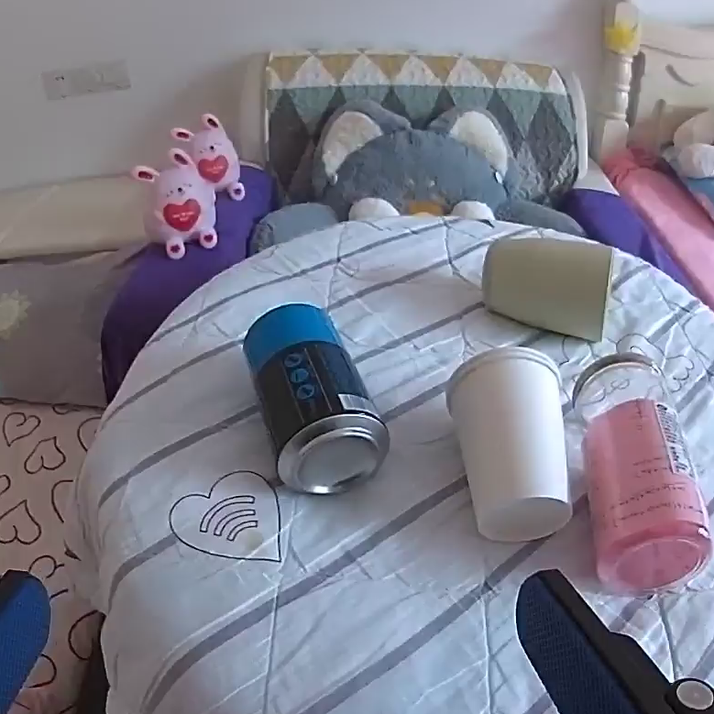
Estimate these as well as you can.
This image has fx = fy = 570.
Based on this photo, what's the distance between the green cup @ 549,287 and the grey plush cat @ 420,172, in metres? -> 0.672 m
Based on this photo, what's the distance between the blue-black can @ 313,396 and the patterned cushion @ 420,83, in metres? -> 1.026 m
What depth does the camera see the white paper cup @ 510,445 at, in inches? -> 11.1 in
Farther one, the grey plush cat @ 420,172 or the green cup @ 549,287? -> the grey plush cat
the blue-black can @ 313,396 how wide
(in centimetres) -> 6.1 cm
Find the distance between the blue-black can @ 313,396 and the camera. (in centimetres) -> 30.9 cm
